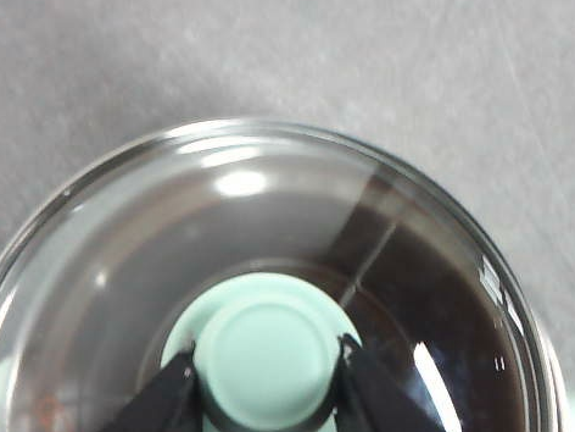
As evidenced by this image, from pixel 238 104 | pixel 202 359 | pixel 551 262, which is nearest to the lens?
pixel 202 359

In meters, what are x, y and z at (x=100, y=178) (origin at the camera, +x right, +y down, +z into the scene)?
(-0.055, -0.011, 0.161)

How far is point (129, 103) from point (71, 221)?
206mm

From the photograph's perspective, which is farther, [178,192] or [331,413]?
[178,192]

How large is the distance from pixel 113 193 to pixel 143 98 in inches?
7.91

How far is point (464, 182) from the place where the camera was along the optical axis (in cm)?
33.8

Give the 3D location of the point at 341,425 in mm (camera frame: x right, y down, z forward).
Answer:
(11, 41, 108)

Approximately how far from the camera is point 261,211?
0.593 ft

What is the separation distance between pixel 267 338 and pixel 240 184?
0.078 meters

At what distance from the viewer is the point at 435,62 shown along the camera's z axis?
14.43 inches

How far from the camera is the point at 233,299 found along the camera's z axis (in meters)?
0.114

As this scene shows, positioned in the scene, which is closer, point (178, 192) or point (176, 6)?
point (178, 192)

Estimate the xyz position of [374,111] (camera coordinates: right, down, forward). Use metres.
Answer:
(0.055, -0.066, 0.352)

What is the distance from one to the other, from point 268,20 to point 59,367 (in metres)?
0.285

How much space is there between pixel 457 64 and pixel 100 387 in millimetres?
305

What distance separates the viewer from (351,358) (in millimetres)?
108

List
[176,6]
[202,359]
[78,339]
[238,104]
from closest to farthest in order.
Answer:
[202,359] → [78,339] → [238,104] → [176,6]

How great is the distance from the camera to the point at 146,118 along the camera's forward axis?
343mm

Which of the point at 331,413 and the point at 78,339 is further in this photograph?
the point at 78,339

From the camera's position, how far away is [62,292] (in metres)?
0.156

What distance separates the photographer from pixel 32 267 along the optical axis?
0.496 feet

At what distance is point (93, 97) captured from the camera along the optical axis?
1.139 ft

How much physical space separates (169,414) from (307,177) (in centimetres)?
10.4
